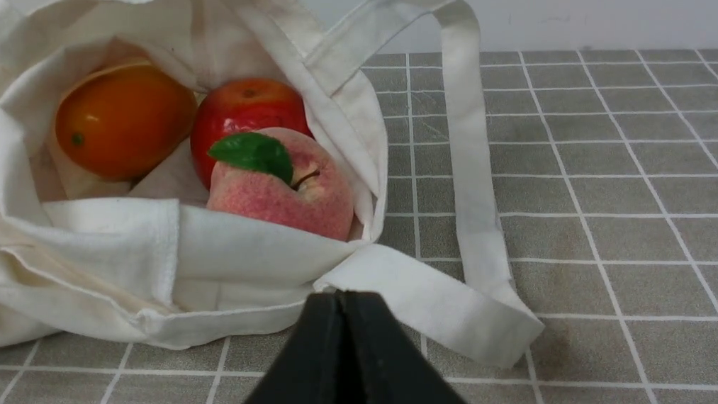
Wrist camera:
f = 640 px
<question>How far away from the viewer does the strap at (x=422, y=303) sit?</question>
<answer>Estimated at 238 millimetres.</answer>
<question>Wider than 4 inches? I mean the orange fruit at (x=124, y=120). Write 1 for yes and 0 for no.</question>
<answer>0</answer>
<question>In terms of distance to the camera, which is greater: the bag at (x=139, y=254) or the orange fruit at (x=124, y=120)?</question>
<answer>The orange fruit is farther.</answer>
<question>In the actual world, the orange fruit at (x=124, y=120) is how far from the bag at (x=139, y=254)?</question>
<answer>That's roughly 103 millimetres.</answer>
